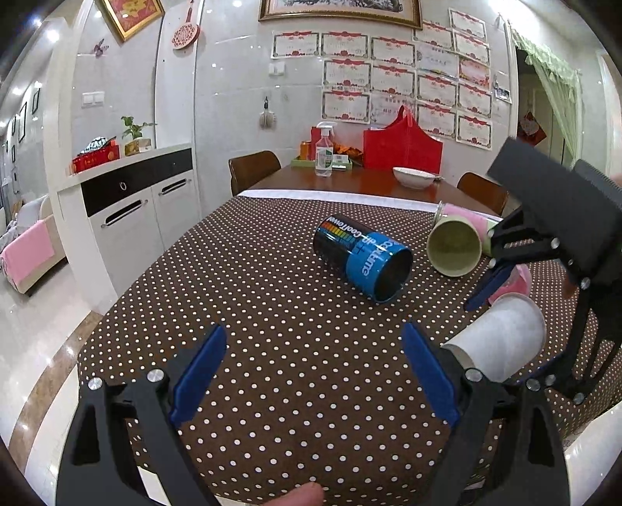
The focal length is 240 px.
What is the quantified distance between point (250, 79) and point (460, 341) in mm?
1564

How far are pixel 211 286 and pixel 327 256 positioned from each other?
14.3cm

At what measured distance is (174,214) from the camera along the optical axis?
1.260 m

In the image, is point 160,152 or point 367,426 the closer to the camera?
point 367,426

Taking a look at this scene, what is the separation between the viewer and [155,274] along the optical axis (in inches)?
10.89

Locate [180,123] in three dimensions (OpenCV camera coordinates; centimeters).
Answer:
(-89.3, -92.2, 123.3)

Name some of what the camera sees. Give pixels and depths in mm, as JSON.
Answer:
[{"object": "blue-and-black can", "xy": [364, 257], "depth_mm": 235}, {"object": "counter", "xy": [272, 311], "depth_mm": 236}, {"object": "green cup", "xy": [453, 246], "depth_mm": 313}]

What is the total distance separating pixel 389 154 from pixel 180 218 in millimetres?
1272

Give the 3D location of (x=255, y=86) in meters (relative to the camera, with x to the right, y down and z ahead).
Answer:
(-0.339, -1.030, 1.121)

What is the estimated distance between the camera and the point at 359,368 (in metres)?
0.179

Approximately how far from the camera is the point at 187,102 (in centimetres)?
116.1

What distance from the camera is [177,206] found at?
1.283m

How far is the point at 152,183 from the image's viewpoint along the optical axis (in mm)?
1024

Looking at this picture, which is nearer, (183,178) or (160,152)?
(160,152)

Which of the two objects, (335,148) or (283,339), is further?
(335,148)

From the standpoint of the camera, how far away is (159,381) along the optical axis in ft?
0.201

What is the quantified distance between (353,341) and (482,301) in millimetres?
120

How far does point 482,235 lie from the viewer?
1.094 feet
